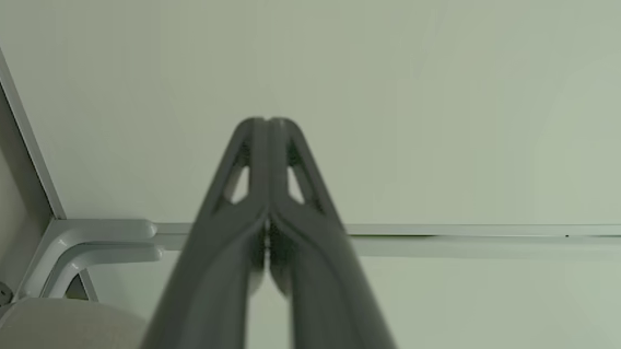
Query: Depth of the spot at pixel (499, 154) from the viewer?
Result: around 821 mm
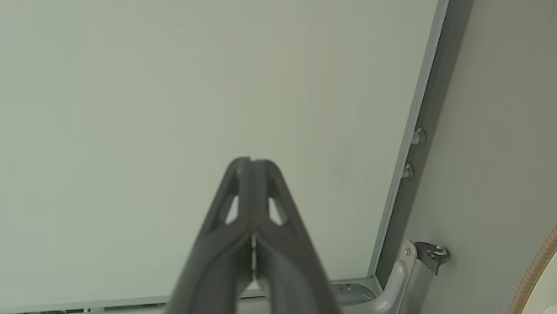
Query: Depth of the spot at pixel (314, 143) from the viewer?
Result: around 826 mm
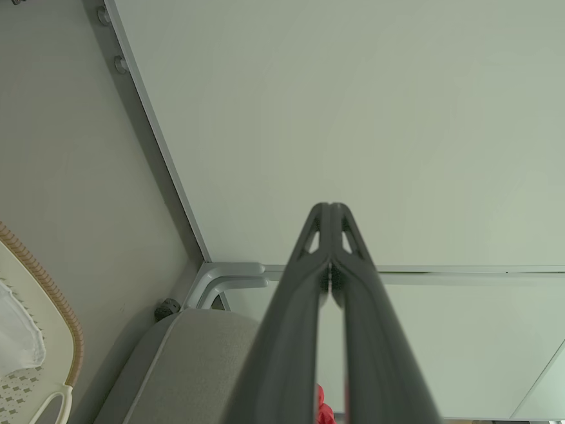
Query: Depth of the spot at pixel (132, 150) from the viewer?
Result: around 757 mm
